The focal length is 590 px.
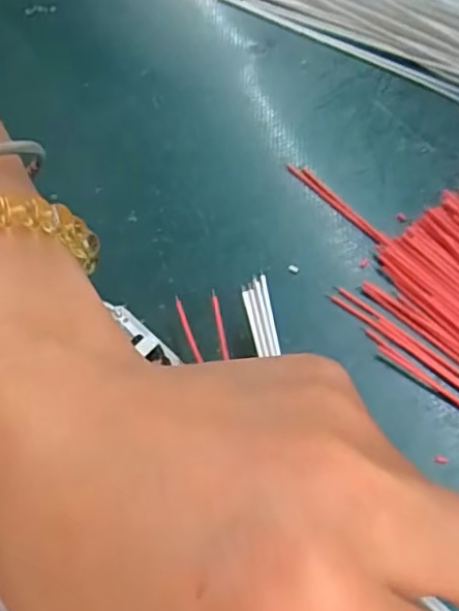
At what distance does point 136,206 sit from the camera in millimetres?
209

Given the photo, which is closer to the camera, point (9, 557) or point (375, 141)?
point (9, 557)

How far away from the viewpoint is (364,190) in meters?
0.202

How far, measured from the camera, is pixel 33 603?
0.108 metres

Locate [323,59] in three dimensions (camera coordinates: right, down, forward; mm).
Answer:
(37, -97, 226)

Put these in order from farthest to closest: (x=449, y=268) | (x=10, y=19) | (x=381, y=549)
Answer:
1. (x=10, y=19)
2. (x=449, y=268)
3. (x=381, y=549)

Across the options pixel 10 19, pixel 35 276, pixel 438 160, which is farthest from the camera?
pixel 10 19

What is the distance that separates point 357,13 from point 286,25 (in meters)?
0.028

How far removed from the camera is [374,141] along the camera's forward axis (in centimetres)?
21.0

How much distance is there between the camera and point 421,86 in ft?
0.712

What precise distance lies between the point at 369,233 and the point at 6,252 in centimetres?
11.1

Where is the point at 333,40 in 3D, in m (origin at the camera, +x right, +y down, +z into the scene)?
(0.042, -0.106, 0.230)

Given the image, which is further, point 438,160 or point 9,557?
point 438,160

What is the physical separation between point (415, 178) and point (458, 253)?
0.034 metres

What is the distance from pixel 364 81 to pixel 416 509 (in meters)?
0.173

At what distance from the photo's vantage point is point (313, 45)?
0.230m

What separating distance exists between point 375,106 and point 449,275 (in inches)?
2.94

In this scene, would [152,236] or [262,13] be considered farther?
[262,13]

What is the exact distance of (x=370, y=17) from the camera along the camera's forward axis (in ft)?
0.748

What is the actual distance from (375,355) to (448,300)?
0.028 m

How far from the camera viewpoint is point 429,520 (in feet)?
0.327

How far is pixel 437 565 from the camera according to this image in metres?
0.099

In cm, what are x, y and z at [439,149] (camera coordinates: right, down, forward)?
(7.5, -5.6, 20.5)
